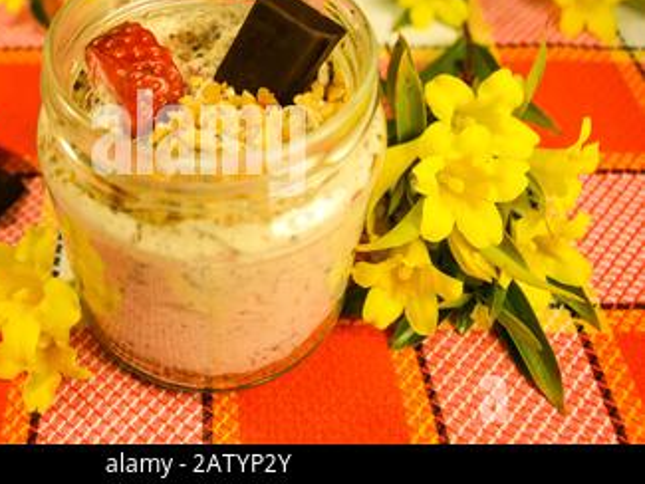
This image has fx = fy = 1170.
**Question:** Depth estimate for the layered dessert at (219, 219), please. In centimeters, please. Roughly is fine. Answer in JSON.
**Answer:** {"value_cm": 24}

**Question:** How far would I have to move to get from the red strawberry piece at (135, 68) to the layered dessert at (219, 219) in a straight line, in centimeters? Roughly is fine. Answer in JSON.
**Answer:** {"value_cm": 4}

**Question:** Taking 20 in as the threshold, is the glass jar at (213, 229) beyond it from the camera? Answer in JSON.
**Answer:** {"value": false}

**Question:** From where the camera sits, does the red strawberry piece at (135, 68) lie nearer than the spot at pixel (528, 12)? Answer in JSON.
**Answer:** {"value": true}

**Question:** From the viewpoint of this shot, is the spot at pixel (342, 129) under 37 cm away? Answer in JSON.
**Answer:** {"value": true}

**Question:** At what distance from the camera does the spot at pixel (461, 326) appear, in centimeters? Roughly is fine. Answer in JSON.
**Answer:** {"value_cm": 28}

